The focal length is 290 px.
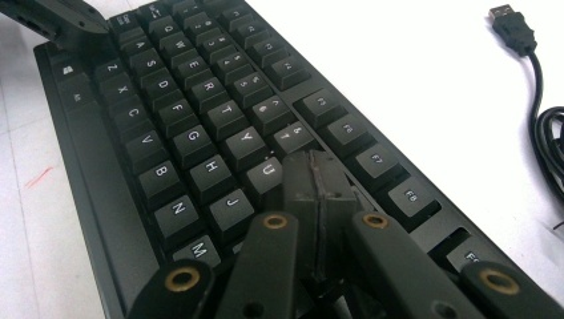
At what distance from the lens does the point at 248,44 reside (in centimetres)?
16.1

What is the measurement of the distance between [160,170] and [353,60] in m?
0.132

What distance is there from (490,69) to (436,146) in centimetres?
7.6

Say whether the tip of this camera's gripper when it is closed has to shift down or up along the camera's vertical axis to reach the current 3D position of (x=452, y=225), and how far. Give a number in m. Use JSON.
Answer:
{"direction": "down", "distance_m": 0.018}

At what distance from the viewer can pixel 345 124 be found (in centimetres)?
12.9

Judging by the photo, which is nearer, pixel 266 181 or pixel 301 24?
pixel 266 181

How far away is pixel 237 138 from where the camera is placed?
4.94 inches

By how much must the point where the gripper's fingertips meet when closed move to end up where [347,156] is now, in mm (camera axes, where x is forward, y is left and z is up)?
(10, -19, 8)

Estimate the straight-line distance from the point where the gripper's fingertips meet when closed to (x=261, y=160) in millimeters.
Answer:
21

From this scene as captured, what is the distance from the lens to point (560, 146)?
13.9 centimetres

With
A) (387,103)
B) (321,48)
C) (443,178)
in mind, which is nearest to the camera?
(443,178)

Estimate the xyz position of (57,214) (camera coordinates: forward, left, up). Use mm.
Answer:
(131, 102, -26)

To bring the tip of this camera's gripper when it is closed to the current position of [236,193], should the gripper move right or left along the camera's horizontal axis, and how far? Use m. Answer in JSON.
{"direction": "left", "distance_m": 0.026}

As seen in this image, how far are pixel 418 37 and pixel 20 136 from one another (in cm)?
24.6

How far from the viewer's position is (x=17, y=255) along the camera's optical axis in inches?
4.80

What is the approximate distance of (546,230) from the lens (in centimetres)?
12.6

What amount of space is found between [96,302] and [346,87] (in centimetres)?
15.9

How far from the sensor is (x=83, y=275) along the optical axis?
0.385ft

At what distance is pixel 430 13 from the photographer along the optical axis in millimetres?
208

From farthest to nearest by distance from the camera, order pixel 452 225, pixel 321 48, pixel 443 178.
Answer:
pixel 321 48
pixel 443 178
pixel 452 225

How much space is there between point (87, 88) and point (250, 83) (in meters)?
0.085

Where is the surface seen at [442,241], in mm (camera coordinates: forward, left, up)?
(103, -58, -30)

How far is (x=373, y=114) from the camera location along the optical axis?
160 millimetres

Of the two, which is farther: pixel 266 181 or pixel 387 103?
pixel 387 103

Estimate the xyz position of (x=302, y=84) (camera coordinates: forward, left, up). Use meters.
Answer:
(0.145, -0.011, 0.037)

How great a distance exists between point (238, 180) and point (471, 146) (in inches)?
4.74

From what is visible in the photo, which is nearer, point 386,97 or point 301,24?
point 386,97
